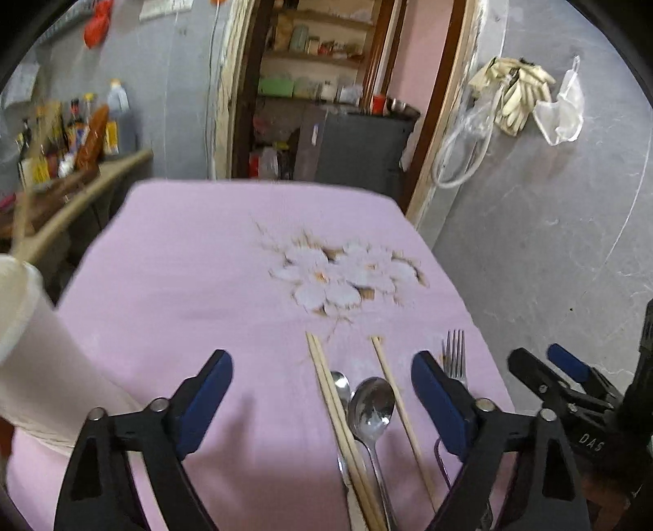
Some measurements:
Question: The spot at pixel x=506, y=400 is how far from the camera?
Answer: 0.179 m.

Question: How far away from the viewer does the spot at pixel x=379, y=189 sit?
Answer: 1.182 m.

Question: How far is the spot at pixel x=342, y=413 from where the picture was taken?
Answer: 0.157 m.

Question: Please report the distance between the lens and the spot at pixel x=207, y=98.
Answer: 0.499 m.

